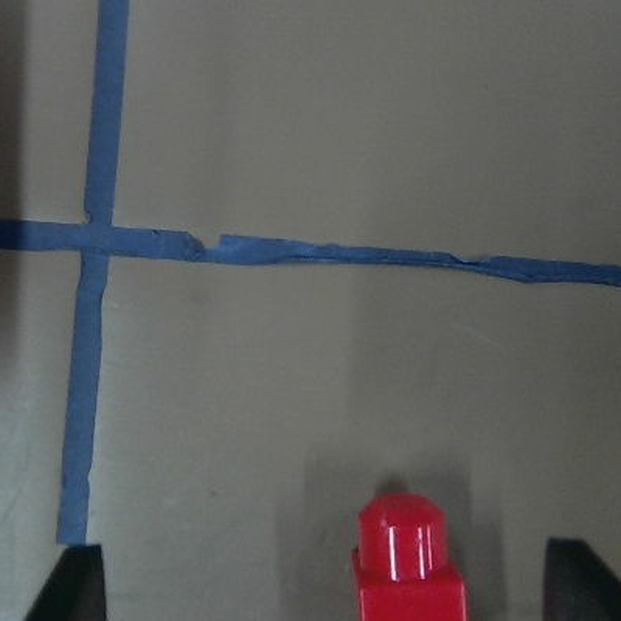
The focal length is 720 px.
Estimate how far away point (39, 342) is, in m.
0.244
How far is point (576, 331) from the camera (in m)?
0.237
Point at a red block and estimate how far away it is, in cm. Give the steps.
Location: (410, 589)
Edges: (357, 587), (461, 579)
Size in pixels = √((461 - 357)² + (587 - 579)²) = 104 px
Physical size ≈ 3.0 cm
Depth = focal length × physical size / size in pixels = 720 × 3.0 / 104 = 20.8 cm
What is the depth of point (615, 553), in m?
0.238
